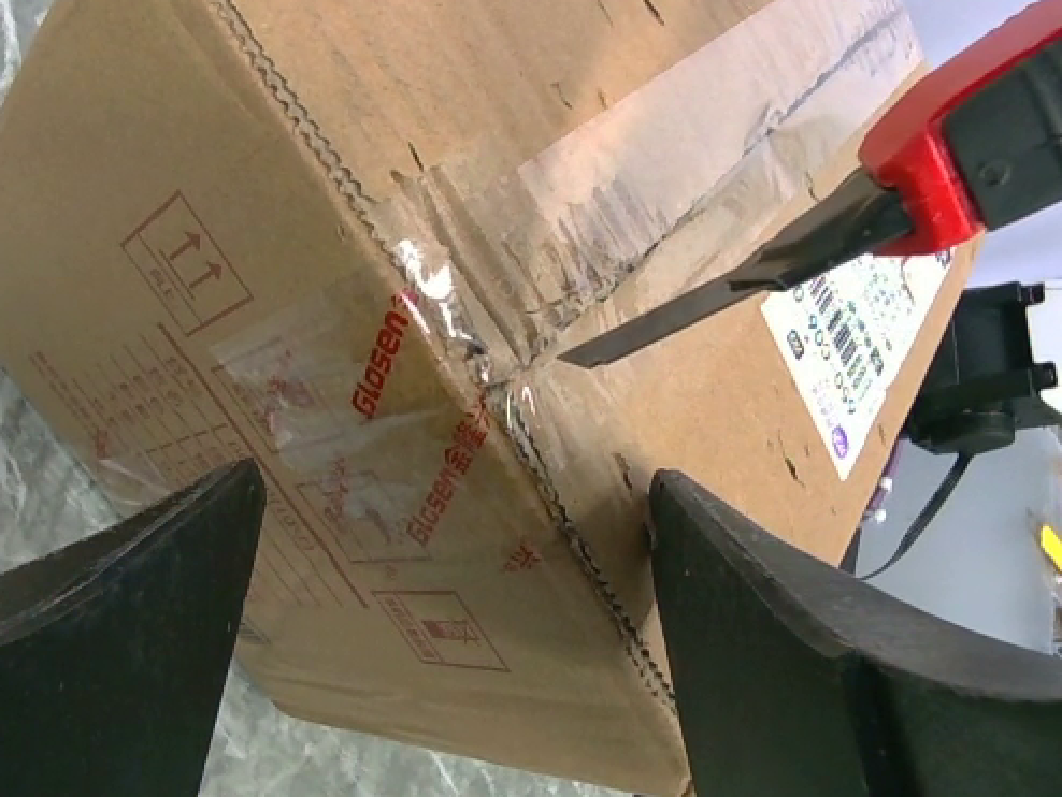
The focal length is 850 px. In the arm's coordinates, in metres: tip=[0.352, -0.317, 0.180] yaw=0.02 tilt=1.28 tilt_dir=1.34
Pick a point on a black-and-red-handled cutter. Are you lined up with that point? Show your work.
Black-and-red-handled cutter: at (1056, 102)
Spot straight below the gripper: (449, 485)
Gap right in the picture ≈ -0.004 m
Gap up in the picture ≈ 0.022 m
Picture right, in the arm's axes = (cos(yaw), sin(yaw)) = (cos(0.02), sin(0.02)) = (1.000, 0.020)
Picture up, in the arm's axes = (-sin(yaw), cos(yaw)) = (-0.020, 1.000)
Move = gap right * picture right + gap up * picture up = -0.004 * (1.000, 0.020) + 0.022 * (-0.020, 1.000) = (-0.004, 0.022) m
Goal = tip + move = (0.352, -0.317) + (-0.004, 0.022) = (0.348, -0.295) m
Distance to move = sqrt((-0.004)^2 + 0.022^2) = 0.022 m
Lined up (within 0.02 m)? 0.022 >= 0.02, so no
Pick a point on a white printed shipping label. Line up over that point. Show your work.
White printed shipping label: at (845, 327)
Spot straight below the gripper: (449, 485)
Gap right in the picture ≈ 0.111 m
Gap up in the picture ≈ 0.053 m
Picture right, in the arm's axes = (cos(yaw), sin(yaw)) = (cos(0.02), sin(0.02)) = (1.000, 0.020)
Picture up, in the arm's axes = (-sin(yaw), cos(yaw)) = (-0.020, 1.000)
Move = gap right * picture right + gap up * picture up = 0.111 * (1.000, 0.020) + 0.053 * (-0.020, 1.000) = (0.110, 0.055) m
Goal = tip + move = (0.352, -0.317) + (0.110, 0.055) = (0.462, -0.262) m
Distance to move = sqrt(0.110^2 + 0.055^2) = 0.123 m
Already lined up (within 0.02 m)? 0.123 >= 0.02, so no
